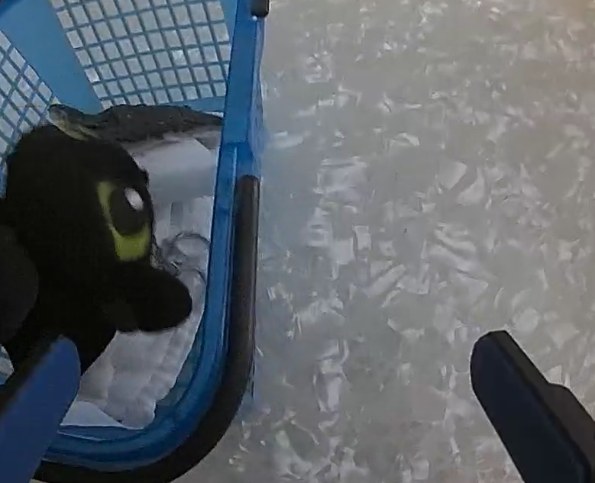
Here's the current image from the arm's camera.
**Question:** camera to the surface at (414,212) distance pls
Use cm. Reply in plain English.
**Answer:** It's 26.0 centimetres away.

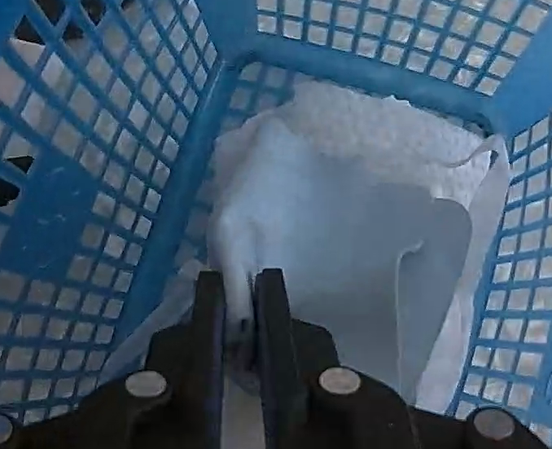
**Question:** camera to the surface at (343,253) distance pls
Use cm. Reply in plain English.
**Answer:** It's 12.5 centimetres away.

